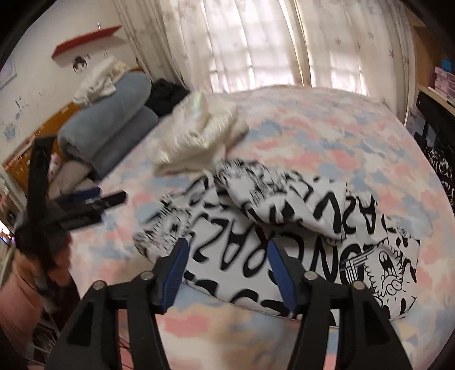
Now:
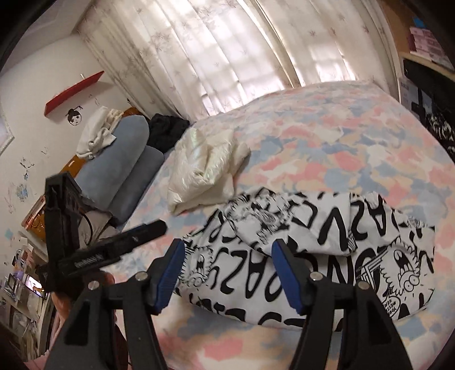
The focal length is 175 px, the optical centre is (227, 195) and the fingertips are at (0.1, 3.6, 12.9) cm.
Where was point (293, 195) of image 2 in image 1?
[289, 171]
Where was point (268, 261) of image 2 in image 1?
[251, 233]
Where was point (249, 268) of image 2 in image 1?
[228, 238]
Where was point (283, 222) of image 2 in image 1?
[280, 187]
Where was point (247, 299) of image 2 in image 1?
[221, 271]
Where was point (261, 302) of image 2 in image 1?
[237, 277]
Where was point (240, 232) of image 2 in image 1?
[232, 189]
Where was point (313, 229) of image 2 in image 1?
[308, 204]
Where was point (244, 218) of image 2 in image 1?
[239, 177]
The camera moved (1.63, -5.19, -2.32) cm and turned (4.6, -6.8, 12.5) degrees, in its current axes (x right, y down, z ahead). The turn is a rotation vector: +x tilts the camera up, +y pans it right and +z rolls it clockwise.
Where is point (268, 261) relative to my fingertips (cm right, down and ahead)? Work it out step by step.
Match in image 1: (251, 233)
Lens distortion: too large to triangulate
Depth by eye ~ 33.3 cm
Right of the camera ~ 8.2 cm
Down from the camera ~ 13.5 cm
From the fingertips = (right, down, depth) - fingertips = (8.2, 13.5, 33.3) - (0.1, 3.6, 12.9) = (8.1, 9.9, 20.4) cm
Between the fingers? no
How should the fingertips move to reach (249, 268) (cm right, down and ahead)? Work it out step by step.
Match in image 1: (228, 238)
Lens distortion: too large to triangulate
Depth by eye ~ 35.6 cm
Right of the camera ~ 4.7 cm
Down from the camera ~ 16.0 cm
From the fingertips = (right, down, depth) - fingertips = (4.7, 16.0, 35.6) - (0.1, 3.6, 12.9) = (4.6, 12.4, 22.7) cm
Between the fingers? no
